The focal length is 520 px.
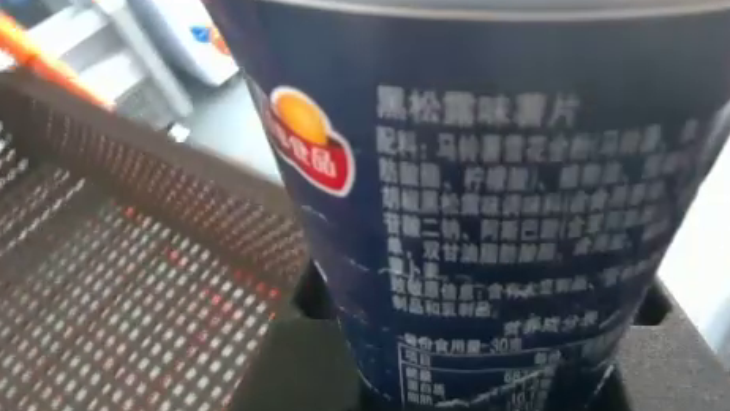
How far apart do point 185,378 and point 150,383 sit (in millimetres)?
22

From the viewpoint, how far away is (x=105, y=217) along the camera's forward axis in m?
0.415

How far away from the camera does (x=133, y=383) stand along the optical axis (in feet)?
1.082

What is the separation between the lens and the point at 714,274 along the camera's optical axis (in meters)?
1.131

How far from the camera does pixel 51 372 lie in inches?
13.67

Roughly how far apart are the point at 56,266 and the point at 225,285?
136 mm

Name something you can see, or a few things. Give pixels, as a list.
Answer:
- can [515, 203]

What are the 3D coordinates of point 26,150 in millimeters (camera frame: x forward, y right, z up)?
(447, -275, 45)

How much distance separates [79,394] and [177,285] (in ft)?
0.273

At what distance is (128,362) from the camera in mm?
339

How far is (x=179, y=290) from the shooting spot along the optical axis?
36.4 centimetres

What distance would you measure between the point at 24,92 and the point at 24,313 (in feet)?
0.519

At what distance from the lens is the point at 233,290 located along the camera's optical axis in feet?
1.165

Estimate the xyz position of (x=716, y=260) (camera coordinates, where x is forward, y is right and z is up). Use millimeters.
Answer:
(1149, 844, -132)

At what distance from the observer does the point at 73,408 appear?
1.078ft
